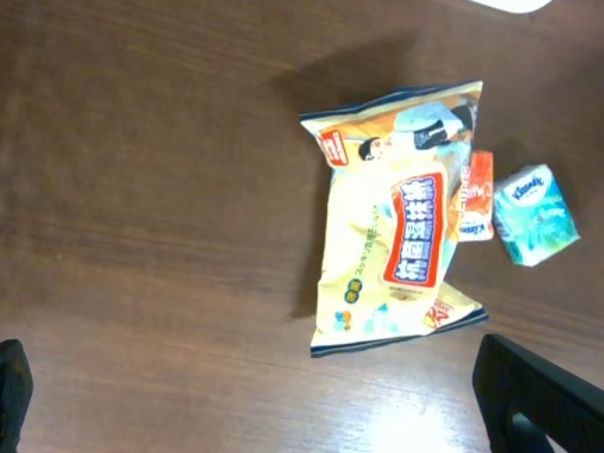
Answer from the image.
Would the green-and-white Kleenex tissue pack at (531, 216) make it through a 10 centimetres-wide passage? yes
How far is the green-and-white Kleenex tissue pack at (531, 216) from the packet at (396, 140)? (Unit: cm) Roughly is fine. 15 centimetres
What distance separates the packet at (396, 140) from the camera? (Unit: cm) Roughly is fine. 33 centimetres
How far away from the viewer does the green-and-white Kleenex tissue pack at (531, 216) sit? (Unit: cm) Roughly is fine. 38 centimetres
